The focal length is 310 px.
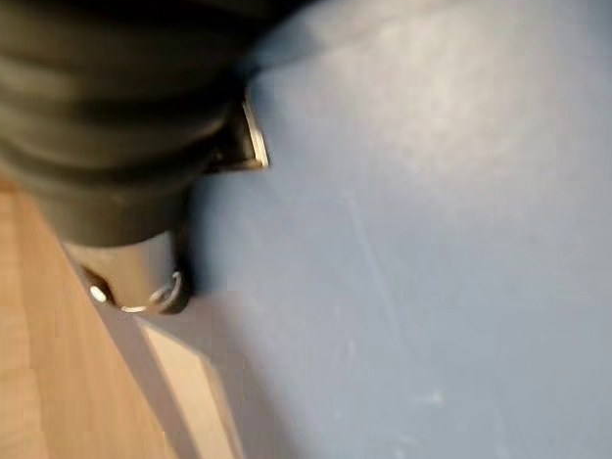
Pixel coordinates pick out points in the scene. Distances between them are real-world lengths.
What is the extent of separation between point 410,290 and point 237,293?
2.47 inches

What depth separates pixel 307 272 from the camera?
0.305 ft

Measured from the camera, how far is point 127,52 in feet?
0.19

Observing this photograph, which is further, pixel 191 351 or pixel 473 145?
pixel 191 351

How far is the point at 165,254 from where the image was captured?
104mm

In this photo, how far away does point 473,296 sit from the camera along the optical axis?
73mm

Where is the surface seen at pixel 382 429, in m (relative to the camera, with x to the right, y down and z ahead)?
(0.024, 0.063, 0.096)

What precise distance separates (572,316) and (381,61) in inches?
2.56

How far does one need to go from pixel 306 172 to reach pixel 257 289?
0.155ft

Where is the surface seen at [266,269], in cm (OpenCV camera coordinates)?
(-1.3, 1.4, 10.3)

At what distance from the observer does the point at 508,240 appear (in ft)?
0.22

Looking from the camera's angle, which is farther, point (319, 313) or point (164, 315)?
point (164, 315)

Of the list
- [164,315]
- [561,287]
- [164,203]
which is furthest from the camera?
[164,315]

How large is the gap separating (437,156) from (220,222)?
0.07 meters

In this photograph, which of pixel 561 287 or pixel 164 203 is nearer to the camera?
pixel 561 287

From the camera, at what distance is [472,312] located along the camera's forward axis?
74 millimetres

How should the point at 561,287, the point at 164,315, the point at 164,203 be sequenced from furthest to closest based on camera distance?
the point at 164,315 > the point at 164,203 > the point at 561,287

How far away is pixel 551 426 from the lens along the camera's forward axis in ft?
0.23

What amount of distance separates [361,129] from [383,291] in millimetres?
42

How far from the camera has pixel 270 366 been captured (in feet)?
0.38

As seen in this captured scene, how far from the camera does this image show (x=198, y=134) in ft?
0.26

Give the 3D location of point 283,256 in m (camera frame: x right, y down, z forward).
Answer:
(-0.007, 0.009, 0.097)
